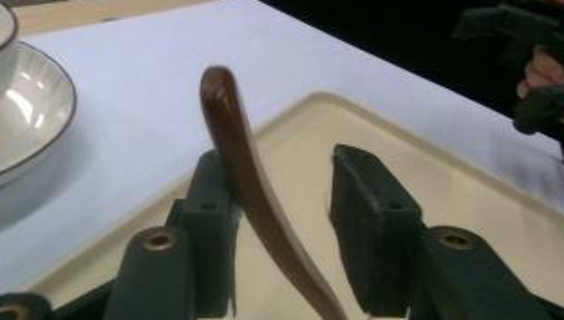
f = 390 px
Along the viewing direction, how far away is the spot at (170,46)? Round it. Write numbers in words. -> forty-one centimetres
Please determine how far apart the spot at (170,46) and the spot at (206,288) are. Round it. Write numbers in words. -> thirty-eight centimetres
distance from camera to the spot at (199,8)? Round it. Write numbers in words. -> fifty-two centimetres
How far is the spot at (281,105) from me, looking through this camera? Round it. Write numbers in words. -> thirty-eight centimetres
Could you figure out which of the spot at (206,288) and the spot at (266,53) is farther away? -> the spot at (266,53)
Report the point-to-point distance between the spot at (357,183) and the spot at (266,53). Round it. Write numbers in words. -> forty-one centimetres
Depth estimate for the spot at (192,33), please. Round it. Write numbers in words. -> forty-five centimetres
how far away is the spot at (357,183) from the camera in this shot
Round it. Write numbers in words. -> nine centimetres
